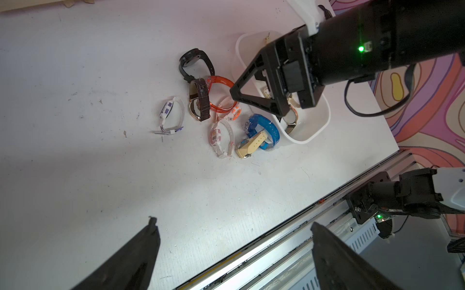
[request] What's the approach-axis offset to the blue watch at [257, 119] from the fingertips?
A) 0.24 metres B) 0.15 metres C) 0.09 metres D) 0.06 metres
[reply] A)
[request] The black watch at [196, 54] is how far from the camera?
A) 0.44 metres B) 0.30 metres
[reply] B)
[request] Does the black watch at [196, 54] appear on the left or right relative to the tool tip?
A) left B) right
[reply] A)
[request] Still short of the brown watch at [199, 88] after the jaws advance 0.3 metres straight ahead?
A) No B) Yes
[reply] A)
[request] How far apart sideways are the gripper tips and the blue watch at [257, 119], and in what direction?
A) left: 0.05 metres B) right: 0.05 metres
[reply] B)
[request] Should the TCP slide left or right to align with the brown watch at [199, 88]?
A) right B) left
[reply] B)
